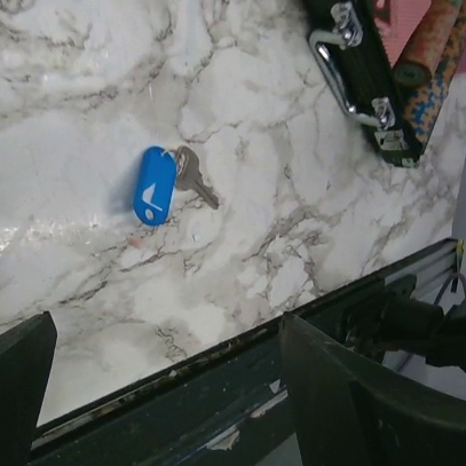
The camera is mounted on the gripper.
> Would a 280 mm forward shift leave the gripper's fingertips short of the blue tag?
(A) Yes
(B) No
(B)
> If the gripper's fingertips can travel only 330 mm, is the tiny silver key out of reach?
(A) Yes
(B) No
(B)
